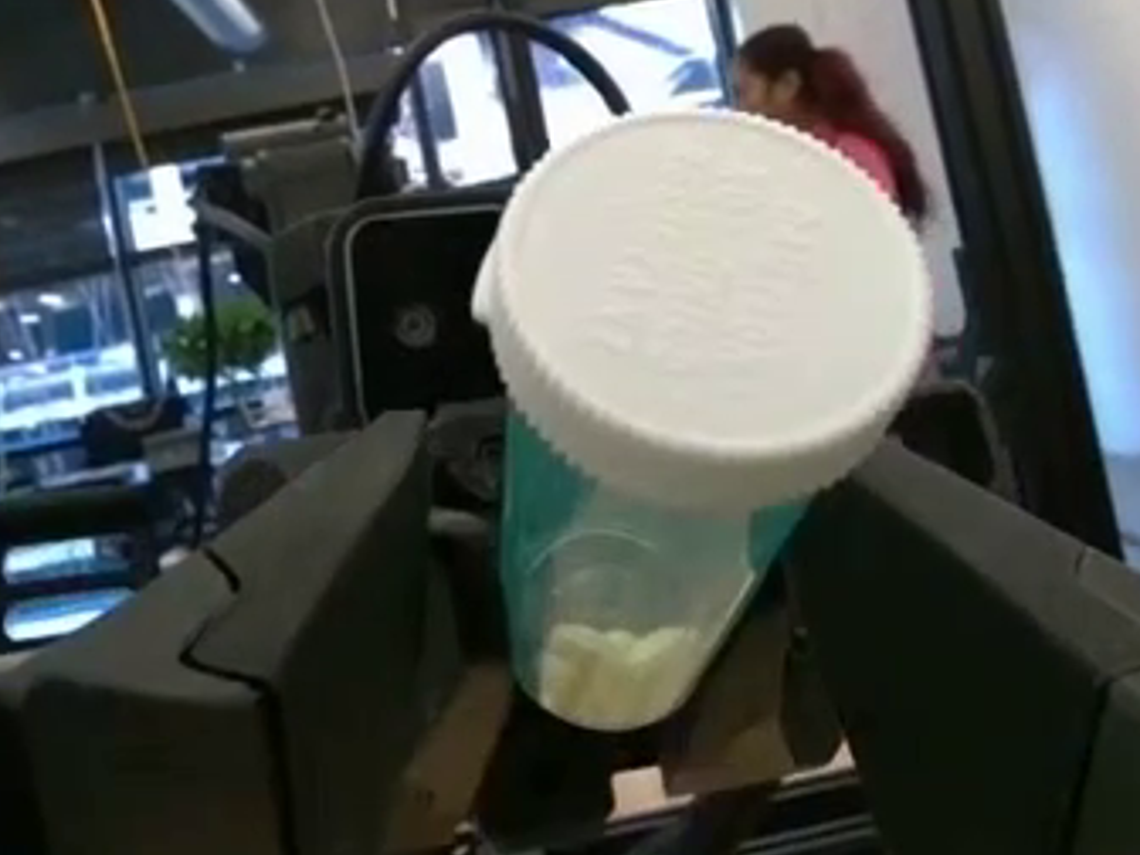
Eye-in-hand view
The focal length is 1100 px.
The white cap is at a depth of 59 mm.
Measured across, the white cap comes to 23 mm.
